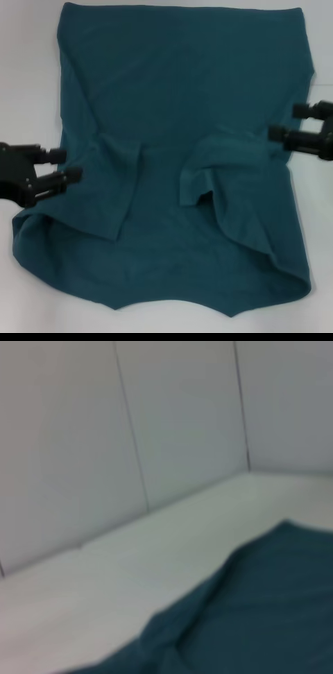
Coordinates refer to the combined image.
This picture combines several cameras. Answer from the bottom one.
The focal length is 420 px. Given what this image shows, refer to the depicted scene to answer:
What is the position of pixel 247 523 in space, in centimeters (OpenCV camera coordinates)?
(15.8, 3.2, 81.5)

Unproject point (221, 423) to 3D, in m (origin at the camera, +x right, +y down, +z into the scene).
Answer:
(0.156, -0.239, 1.192)

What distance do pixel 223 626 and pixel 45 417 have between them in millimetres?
565

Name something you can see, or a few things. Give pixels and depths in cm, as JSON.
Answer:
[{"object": "shirt", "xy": [285, 604], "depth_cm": 53.0}]

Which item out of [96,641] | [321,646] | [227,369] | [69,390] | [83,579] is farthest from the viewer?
[227,369]

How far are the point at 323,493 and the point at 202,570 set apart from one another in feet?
1.273

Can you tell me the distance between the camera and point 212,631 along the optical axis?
504 millimetres

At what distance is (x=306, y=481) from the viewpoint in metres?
1.002

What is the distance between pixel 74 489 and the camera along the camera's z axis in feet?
3.027

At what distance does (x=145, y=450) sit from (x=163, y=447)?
0.059 m

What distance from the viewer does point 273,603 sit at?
536 mm

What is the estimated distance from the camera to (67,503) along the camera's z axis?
919 mm

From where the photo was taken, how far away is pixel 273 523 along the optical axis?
79.3 cm

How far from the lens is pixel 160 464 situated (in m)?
1.075

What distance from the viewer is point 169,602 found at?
0.592m

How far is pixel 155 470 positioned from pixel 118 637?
591 mm

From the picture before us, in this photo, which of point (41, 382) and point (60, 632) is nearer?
point (60, 632)

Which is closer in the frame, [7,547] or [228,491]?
[7,547]
